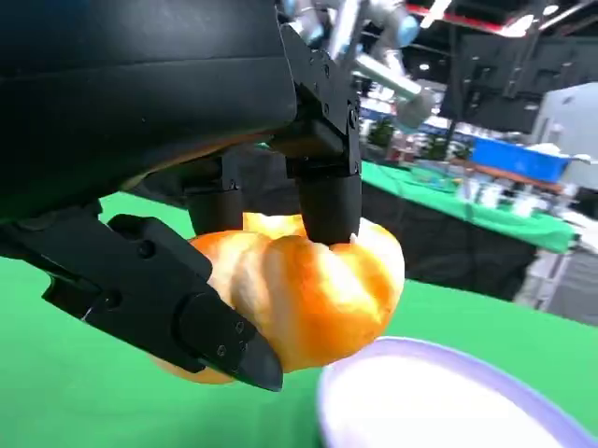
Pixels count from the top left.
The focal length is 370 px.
**Tell me which of the point at [469, 107] and the point at [144, 133] sits nearer to the lens. Return JSON.**
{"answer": "point at [144, 133]"}

**Estimate the true distance between the plate at [439, 401] and the point at [576, 49]. Measure in inches. Return JSON.**
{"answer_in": 99.8}

**What is the distance between the camera and the point at [558, 232]? Measure in inches. Return JSON.**
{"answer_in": 36.8}

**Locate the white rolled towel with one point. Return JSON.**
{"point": null}

